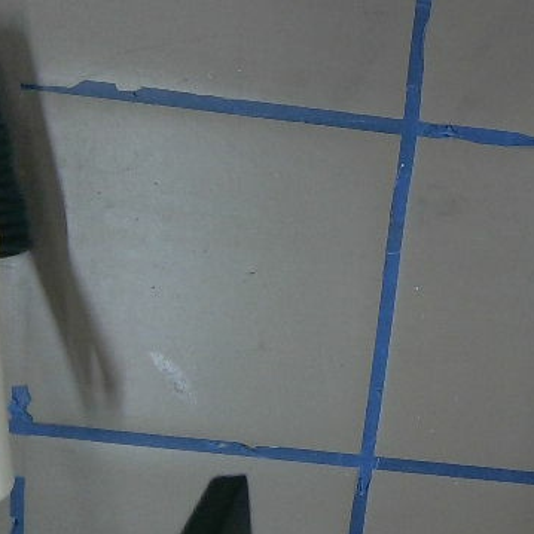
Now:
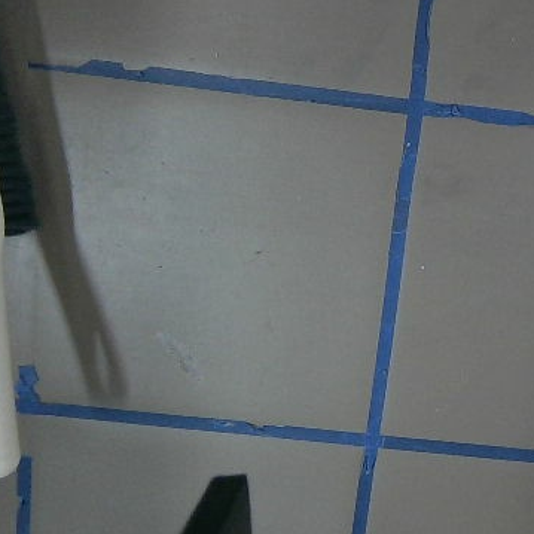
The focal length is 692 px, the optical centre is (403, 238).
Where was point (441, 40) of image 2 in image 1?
[435, 61]
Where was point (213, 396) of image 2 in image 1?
[207, 417]
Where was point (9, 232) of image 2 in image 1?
[3, 254]
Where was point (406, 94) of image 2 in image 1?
[401, 115]
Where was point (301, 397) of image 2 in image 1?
[295, 418]
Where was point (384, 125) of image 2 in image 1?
[378, 146]
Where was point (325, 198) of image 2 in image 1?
[319, 219]
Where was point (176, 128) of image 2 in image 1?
[169, 149]
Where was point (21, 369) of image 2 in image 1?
[14, 390]
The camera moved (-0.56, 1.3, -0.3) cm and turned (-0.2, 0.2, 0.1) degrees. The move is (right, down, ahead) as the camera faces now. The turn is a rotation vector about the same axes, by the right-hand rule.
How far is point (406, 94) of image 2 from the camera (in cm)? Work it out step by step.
Match in image 1: (401, 115)
Lens distortion: small
Corrected for the turn = (401, 115) rotated by (0.2, -0.2, -0.1) degrees = (398, 113)
Shift in y = 113 − 94 = 19 px
Pixels from centre = 113 − 238 = -125 px
Depth = (focal length × move down − pixels from centre × move ahead) ÷ shift = (692 × 1.3 − (-125) × (-0.3)) ÷ 19 = (899.6 − 37.5) ÷ 19 = 862.1 ÷ 19 = 45.4 cm
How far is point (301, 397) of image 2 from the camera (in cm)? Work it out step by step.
Match in image 1: (295, 418)
Lens distortion: small
Corrected for the turn = (295, 418) rotated by (0.2, -0.2, -0.1) degrees = (293, 416)
Shift in y = 416 − 397 = 19 px
Pixels from centre = 416 − 238 = 178 px
Depth = (focal length × move down − pixels from centre × move ahead) ÷ shift = (692 × 1.3 − 178 × (-0.3)) ÷ 19 = (899.6 − (-53.4)) ÷ 19 = 953 ÷ 19 = 50.2 cm
